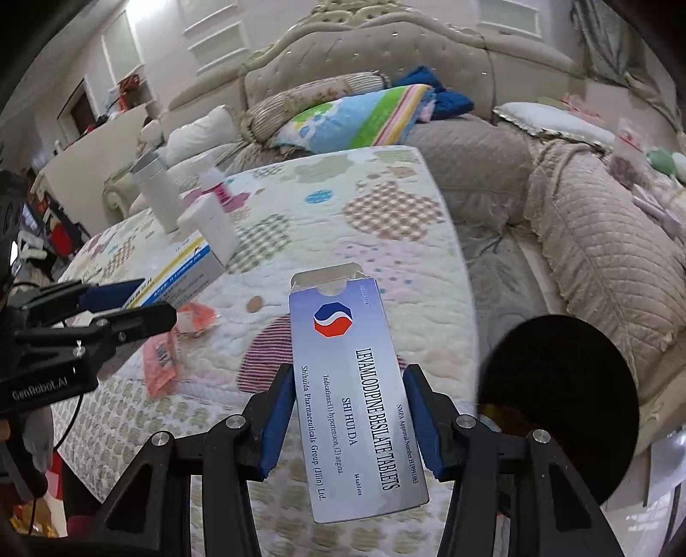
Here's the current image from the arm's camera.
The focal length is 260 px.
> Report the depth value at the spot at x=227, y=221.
Approximately 30 centimetres.
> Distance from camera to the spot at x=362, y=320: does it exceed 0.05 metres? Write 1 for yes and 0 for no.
1
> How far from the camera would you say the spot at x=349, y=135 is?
Maybe 83 centimetres.
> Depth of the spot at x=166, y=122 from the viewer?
Somewhere near 135 centimetres.
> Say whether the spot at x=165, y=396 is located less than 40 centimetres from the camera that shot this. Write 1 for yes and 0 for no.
1
